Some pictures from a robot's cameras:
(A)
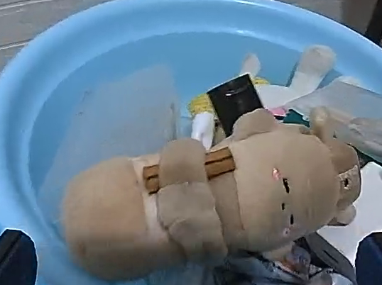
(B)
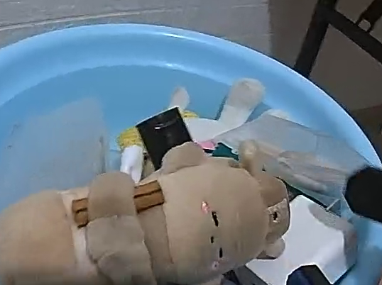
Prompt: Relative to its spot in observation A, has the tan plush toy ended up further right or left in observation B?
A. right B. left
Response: B.

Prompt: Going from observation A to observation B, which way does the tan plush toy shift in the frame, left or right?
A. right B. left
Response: B.

